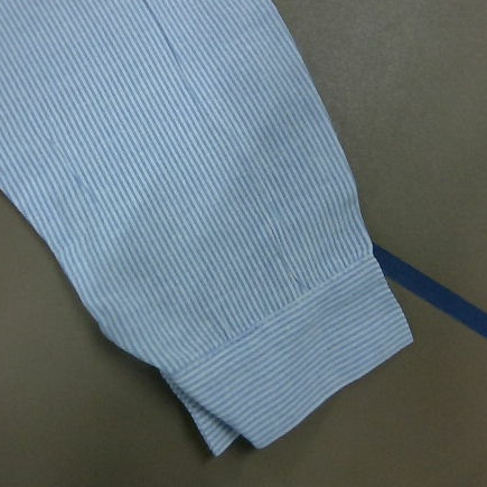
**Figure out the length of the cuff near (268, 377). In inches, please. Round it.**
Looks like 4 inches.

